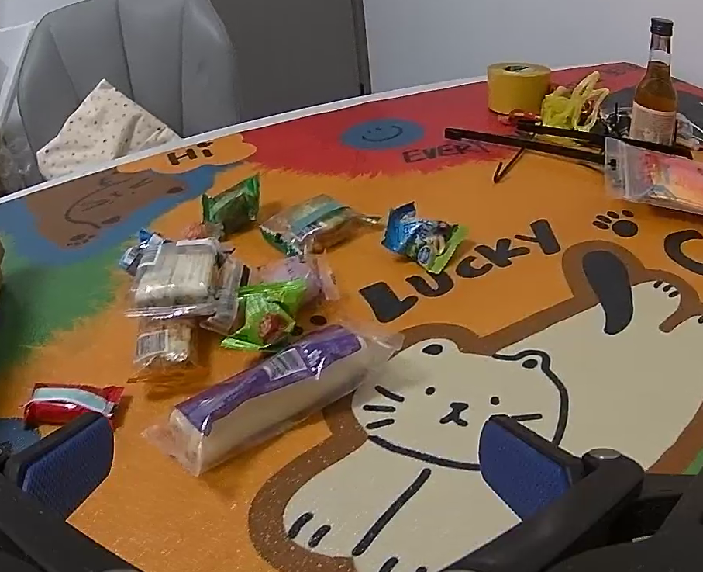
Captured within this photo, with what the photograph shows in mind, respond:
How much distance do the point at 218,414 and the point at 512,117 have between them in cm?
50.4

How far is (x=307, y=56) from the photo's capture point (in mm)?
2101

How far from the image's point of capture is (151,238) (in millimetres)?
436

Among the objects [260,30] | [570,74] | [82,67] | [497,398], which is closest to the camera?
[497,398]

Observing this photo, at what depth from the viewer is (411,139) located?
625 mm

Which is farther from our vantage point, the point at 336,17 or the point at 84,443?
the point at 336,17

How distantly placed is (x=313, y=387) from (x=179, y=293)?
0.109m

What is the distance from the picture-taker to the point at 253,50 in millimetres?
2012

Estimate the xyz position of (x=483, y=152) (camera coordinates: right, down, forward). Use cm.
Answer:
(13.9, -13.8, 58.6)

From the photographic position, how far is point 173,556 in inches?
9.92

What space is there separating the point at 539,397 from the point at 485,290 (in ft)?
0.340

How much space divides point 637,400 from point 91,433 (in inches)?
11.83

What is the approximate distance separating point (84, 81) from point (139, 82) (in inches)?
4.78

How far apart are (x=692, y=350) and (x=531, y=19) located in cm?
106.2

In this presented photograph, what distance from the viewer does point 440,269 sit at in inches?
16.59

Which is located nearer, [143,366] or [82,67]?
[143,366]

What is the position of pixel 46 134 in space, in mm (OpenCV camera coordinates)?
(-624, -315, 1055)

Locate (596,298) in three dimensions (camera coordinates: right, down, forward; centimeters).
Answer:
(17.3, 0.9, 38.5)

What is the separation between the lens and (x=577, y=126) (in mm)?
588

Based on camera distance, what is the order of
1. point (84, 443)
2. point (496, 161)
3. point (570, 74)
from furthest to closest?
1. point (570, 74)
2. point (496, 161)
3. point (84, 443)

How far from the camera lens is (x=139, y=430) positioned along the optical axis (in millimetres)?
320

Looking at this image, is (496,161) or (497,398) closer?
(497,398)

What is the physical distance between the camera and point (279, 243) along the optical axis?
0.453 m
